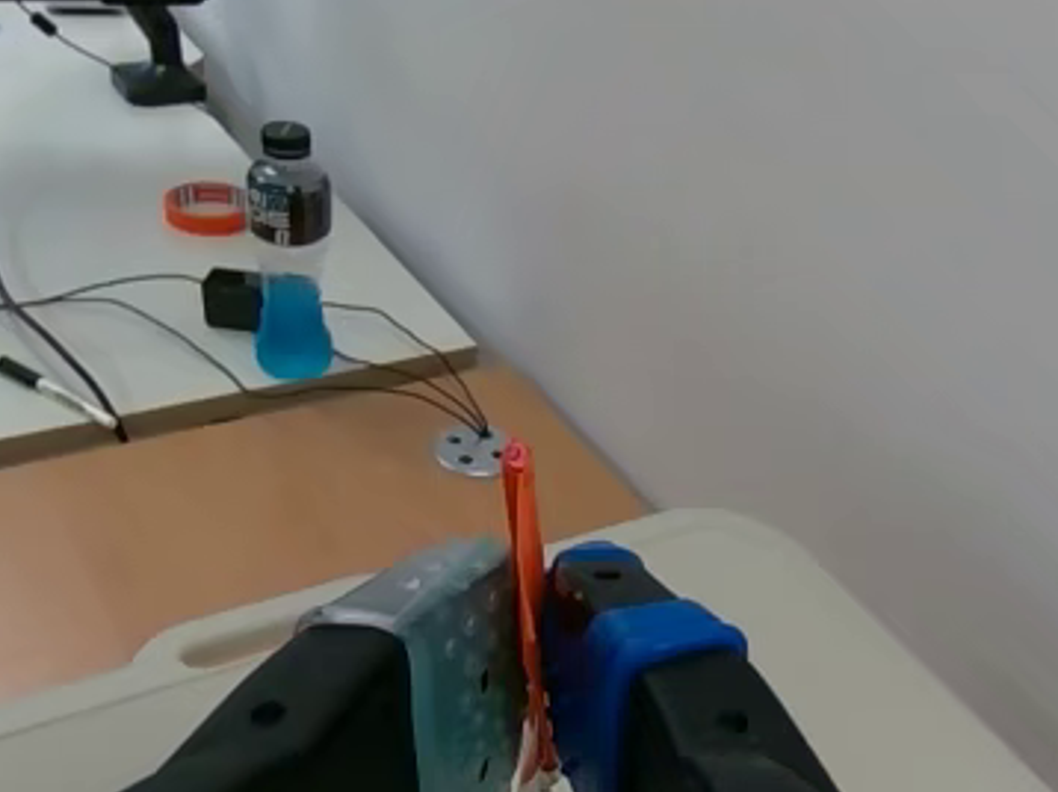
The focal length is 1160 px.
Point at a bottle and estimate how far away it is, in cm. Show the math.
Position in the image: (291, 199)
Edges: (288, 122), (292, 379)
Apparent size = √((292 − 288)² + (379 − 122)²) = 257 px
True size ≈ 22.3 cm
Distance = focal length × true size / apparent size = 1160 × 22.3 / 257 = 100.7 cm
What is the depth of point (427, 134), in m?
1.146
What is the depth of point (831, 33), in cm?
71.0
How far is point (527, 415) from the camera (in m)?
1.067
